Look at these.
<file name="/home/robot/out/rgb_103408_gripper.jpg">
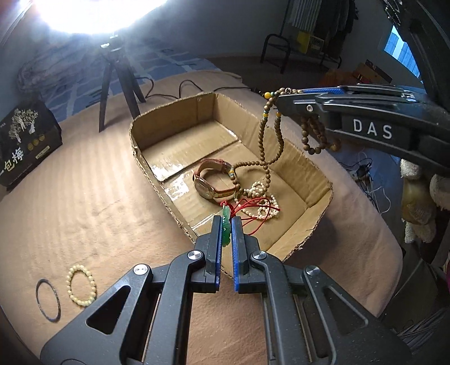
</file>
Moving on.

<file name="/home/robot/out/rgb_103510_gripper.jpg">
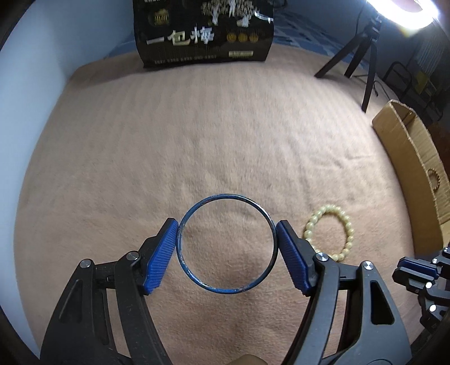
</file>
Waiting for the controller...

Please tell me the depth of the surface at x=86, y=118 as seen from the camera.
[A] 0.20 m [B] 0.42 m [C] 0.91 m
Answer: A
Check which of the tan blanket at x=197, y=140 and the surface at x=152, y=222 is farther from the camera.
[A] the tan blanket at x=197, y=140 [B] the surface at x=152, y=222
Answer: A
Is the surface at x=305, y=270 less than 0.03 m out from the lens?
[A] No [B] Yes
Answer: A
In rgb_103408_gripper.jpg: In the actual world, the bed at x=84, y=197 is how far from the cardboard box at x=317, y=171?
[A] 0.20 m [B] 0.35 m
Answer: B
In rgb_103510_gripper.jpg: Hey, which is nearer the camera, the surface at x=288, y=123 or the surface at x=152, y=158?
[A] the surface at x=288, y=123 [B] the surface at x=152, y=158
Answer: B
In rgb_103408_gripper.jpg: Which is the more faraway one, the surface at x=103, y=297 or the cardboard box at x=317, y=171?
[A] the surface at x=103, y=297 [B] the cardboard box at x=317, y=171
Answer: B
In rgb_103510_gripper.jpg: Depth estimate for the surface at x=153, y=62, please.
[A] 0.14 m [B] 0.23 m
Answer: B
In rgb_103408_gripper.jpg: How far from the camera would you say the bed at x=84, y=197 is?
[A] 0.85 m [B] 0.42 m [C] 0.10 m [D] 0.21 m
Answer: D
